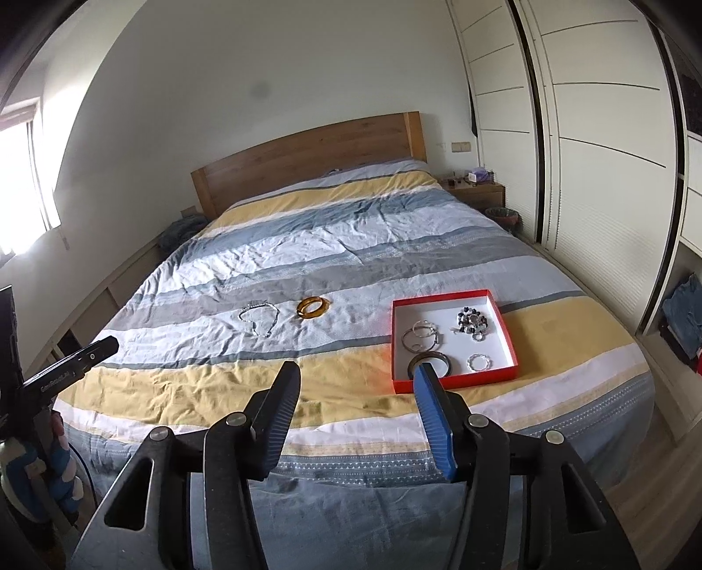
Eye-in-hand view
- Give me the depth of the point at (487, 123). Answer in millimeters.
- about 1553mm
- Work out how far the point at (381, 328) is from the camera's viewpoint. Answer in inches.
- about 21.5in
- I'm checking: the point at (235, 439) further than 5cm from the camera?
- yes
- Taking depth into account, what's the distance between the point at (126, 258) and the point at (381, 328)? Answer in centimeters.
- about 205.1cm
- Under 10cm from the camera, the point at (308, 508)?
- no
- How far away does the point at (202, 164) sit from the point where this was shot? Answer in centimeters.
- about 175.8cm
